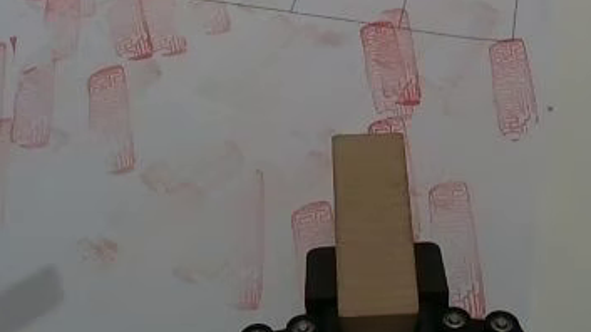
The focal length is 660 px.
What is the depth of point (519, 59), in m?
0.199
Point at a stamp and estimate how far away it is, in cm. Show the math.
Position in the image: (374, 228)
Opposite edges: (335, 242), (413, 239)
Apparent size = √((413 − 335)² + (242 − 239)²) = 78 px
Real size ≈ 1.9 cm
Distance from the camera = focal length × real size / apparent size = 660 × 1.9 / 78 = 16.1 cm
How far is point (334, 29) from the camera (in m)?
0.208
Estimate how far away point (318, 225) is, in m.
0.174
